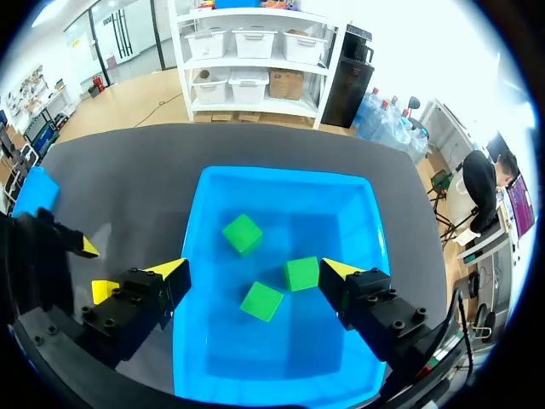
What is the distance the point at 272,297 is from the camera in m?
0.139

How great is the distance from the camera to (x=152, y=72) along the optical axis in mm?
2144

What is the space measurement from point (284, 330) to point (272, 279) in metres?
0.060

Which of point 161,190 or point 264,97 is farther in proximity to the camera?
point 264,97

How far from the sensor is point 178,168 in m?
0.250

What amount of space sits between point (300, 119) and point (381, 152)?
1299 mm

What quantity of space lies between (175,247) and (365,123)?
158.9 centimetres

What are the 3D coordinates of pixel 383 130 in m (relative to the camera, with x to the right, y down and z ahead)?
(0.898, -0.504, 1.039)

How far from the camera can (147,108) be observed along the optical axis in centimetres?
156.2

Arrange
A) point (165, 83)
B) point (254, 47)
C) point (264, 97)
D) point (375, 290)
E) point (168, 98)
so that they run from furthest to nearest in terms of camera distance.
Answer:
point (165, 83)
point (168, 98)
point (264, 97)
point (254, 47)
point (375, 290)

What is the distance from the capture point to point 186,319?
10.2cm

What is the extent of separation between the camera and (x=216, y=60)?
94.4 centimetres

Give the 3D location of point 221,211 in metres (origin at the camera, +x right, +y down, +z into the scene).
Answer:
(-0.047, 0.015, 0.208)

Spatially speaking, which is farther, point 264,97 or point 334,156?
point 264,97

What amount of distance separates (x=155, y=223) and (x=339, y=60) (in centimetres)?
144.3

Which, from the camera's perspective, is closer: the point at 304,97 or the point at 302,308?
the point at 302,308

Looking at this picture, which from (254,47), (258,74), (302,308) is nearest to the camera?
(302,308)

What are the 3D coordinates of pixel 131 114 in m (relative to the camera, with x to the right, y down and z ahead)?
(-1.527, -0.990, 1.527)

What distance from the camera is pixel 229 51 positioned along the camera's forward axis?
100.8cm

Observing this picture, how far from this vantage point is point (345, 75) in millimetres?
1021

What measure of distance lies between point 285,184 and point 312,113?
54.06 inches

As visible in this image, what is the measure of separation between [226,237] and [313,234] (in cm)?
9.9

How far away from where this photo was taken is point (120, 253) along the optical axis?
0.178 meters
